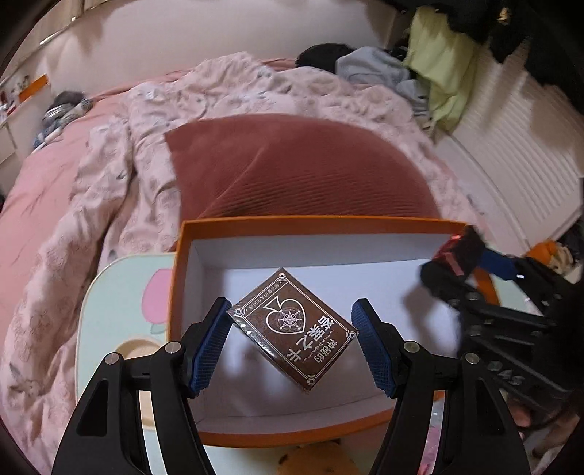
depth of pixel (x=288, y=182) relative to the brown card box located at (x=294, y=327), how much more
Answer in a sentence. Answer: The additional distance from the camera to pixel (x=288, y=182), beyond the brown card box located at (x=294, y=327), is 0.082 meters.
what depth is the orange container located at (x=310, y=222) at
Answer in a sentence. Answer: The camera sees the orange container located at (x=310, y=222) at a depth of 0.144 meters.
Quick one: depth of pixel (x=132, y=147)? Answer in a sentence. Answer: The depth of pixel (x=132, y=147) is 0.354 meters.
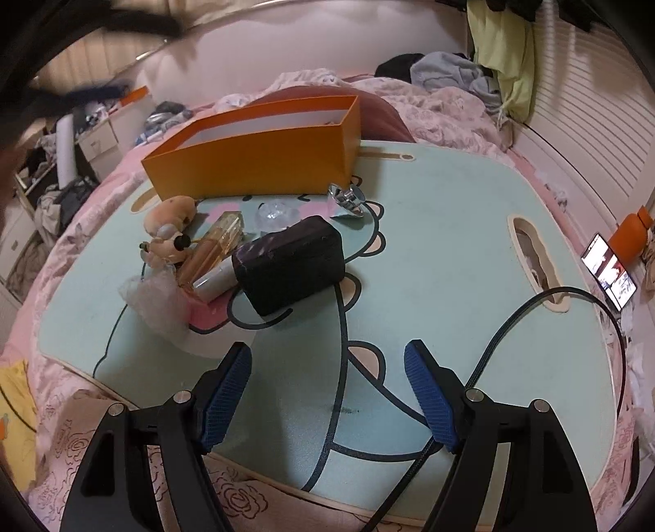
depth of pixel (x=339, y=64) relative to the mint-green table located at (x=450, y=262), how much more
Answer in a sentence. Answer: The additional distance from the camera to pixel (x=339, y=64), beyond the mint-green table located at (x=450, y=262), is 0.763 meters.
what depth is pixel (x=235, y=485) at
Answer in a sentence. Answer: The camera sees pixel (x=235, y=485) at a depth of 0.081 meters.
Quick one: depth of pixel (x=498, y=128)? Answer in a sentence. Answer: The depth of pixel (x=498, y=128) is 0.598 meters.
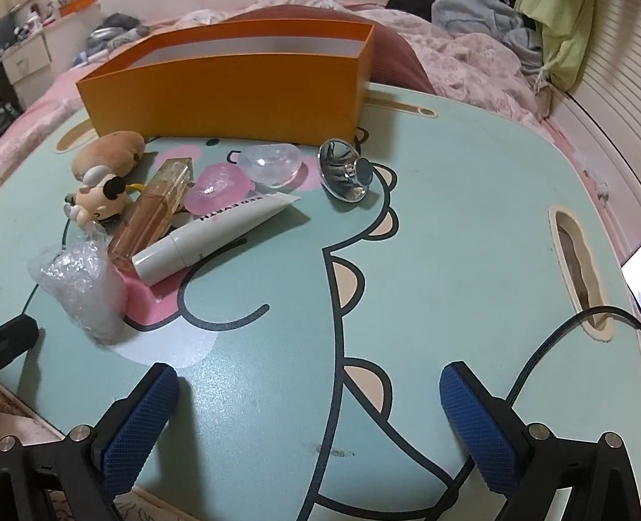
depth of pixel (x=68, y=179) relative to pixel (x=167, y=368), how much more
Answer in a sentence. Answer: The additional distance from the camera to pixel (x=68, y=179), beyond pixel (x=167, y=368), is 0.090 meters.
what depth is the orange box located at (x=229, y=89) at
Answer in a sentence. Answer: The camera sees the orange box located at (x=229, y=89) at a depth of 0.171 meters.
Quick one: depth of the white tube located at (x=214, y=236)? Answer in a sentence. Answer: The depth of the white tube located at (x=214, y=236) is 0.134 meters.
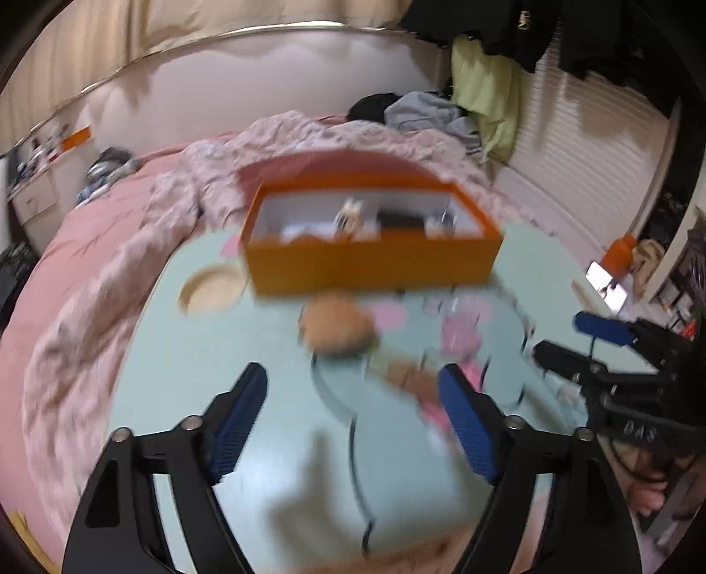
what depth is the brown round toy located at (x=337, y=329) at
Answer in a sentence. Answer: The camera sees the brown round toy located at (x=337, y=329) at a depth of 0.186 meters.
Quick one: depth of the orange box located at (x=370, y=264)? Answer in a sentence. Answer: The depth of the orange box located at (x=370, y=264) is 0.225 meters.
